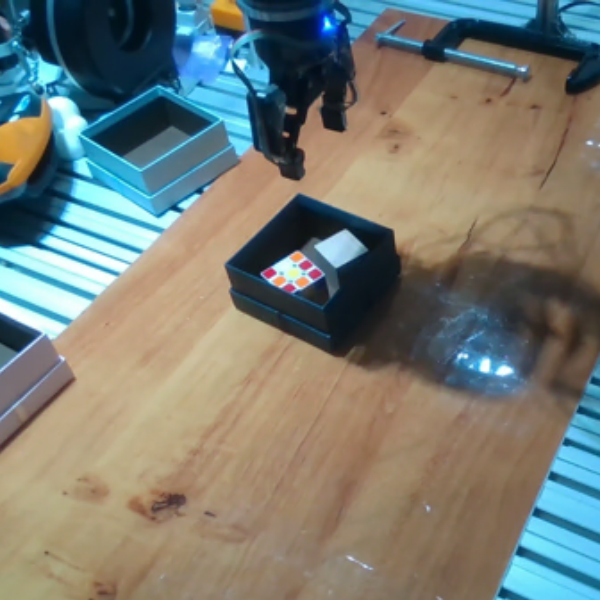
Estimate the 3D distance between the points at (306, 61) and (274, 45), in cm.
3.0
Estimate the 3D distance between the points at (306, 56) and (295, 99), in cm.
4.7
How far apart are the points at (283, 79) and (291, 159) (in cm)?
8.1
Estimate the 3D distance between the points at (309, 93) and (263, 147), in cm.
6.5
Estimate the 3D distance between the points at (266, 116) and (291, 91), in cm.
3.6
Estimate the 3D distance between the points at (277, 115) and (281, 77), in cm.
3.3
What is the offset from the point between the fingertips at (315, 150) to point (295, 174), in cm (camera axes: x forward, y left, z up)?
-3.7, 1.4, -3.0
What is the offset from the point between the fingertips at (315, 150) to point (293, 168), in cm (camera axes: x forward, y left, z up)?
-4.1, 1.5, -2.6
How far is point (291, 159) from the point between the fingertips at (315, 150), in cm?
5.5
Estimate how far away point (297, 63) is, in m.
0.717
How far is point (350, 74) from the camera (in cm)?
82.2
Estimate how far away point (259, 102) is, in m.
0.719
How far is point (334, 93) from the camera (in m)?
0.825
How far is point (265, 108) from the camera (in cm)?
71.9
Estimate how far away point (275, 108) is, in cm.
72.2
